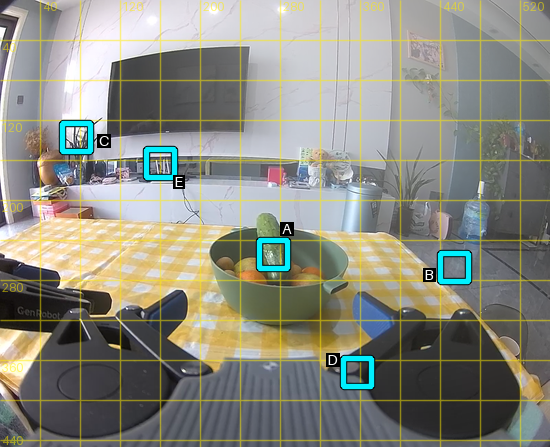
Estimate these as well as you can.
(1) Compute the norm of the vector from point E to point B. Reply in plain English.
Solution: In the real scene, point E and point B are separated by 2.3 meters, point to point.
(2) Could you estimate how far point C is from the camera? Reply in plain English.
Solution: Point C appears at a camera distance of 1.8 meters.
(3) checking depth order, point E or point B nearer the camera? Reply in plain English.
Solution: Of point E and point B, the shallower in depth is point B.
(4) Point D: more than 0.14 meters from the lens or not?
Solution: no
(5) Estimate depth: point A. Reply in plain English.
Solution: Point A lies at roughly 0.3 meters from the camera.
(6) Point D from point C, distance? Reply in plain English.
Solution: Going straight from point D to point C covers 2.7 meters.
